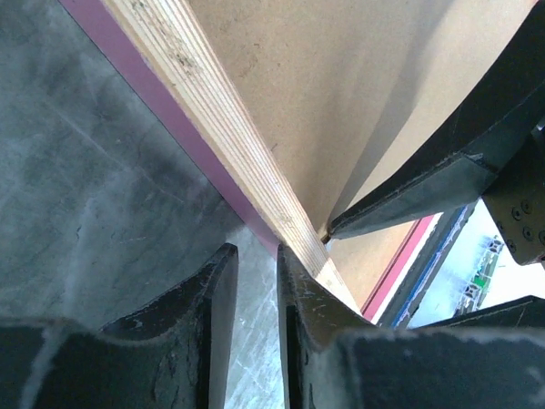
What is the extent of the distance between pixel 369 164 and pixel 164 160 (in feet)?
0.386

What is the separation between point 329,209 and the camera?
0.184m

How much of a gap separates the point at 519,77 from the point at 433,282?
411 mm

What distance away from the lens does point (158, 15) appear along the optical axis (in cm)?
8.1

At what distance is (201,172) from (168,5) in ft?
0.186

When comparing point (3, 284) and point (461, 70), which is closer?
point (3, 284)

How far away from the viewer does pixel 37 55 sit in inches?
3.20

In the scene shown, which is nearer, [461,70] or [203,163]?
[203,163]

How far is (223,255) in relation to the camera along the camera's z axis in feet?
0.414

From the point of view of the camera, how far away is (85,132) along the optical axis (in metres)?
0.095

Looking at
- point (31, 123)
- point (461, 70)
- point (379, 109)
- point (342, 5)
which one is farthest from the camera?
point (461, 70)

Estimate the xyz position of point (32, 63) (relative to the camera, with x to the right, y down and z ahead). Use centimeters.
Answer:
(-5.0, -2.9, 8.1)

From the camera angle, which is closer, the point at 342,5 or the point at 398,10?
the point at 342,5

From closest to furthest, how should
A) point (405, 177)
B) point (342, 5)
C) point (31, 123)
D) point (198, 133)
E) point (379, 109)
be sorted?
point (31, 123), point (198, 133), point (342, 5), point (405, 177), point (379, 109)

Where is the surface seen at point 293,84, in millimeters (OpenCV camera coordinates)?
(7, -40, 130)

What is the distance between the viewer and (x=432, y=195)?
168 mm

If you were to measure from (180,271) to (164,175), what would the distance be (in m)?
0.039

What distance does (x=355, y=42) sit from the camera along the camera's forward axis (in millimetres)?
149

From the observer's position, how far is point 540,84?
0.403ft

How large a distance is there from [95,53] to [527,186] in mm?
164

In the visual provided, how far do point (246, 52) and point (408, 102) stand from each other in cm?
12.6

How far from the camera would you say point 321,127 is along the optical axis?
0.153 m

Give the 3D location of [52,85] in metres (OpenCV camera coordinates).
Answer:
(-0.048, -0.026, 0.086)
